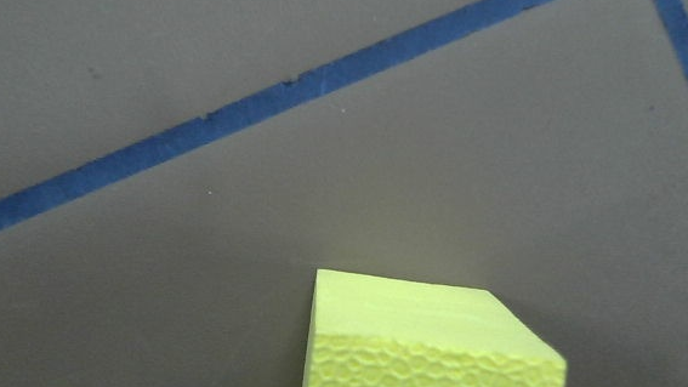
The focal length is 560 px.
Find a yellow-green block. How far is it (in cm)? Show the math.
Location: (399, 348)
Edge pixels: (309, 343), (564, 375)
Size in pixels = √((564 - 309)² + (375 - 343)²) = 257 px
Physical size ≈ 6.1 cm
Distance = focal length · physical size / size in pixels = 560 · 6.1 / 257 = 13.3 cm
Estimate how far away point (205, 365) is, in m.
0.20
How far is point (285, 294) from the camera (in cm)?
19.7
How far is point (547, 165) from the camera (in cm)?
19.9
